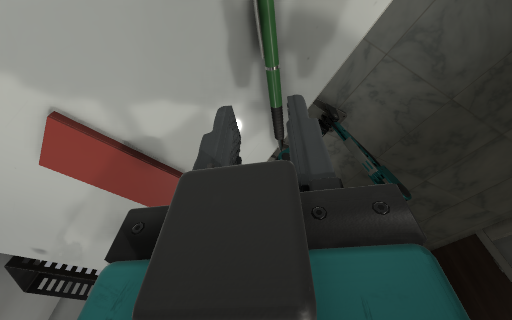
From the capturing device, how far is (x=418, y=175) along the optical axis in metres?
1.31

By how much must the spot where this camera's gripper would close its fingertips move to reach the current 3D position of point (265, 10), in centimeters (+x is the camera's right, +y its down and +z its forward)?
(0.1, -5.8, -2.5)

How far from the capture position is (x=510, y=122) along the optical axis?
1.04 m

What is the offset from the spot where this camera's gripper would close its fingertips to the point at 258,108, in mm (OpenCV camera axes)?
(-2, -14, 32)

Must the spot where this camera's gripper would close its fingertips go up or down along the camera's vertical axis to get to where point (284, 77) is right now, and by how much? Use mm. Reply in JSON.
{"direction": "up", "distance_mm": 33}

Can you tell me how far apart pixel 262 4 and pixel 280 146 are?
0.11m

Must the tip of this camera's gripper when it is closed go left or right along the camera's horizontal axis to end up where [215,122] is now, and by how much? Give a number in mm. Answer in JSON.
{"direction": "left", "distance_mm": 29}

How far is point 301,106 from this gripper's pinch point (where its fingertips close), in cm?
3.4

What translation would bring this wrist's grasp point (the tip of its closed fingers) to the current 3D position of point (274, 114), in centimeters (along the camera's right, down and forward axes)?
(1.1, -0.8, 2.5)

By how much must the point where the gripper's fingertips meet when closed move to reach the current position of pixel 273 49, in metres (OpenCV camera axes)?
(0.007, -0.043, -0.010)

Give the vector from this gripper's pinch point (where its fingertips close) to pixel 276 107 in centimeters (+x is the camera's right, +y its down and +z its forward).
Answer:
(1.2, -1.2, 2.0)

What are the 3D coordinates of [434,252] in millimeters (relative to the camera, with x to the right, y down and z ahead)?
(1565, 811, 1945)

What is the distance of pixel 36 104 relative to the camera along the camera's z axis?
0.623 feet

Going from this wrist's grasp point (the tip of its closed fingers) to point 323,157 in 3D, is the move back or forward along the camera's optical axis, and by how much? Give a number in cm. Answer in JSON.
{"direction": "back", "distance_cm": 5.8}

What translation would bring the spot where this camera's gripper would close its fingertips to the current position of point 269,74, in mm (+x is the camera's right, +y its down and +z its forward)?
(5, -31, 2)

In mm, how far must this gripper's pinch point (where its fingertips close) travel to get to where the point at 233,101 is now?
41

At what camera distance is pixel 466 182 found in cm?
134.0

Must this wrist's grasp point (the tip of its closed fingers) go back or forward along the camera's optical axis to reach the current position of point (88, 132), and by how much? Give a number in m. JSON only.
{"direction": "forward", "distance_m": 0.047}
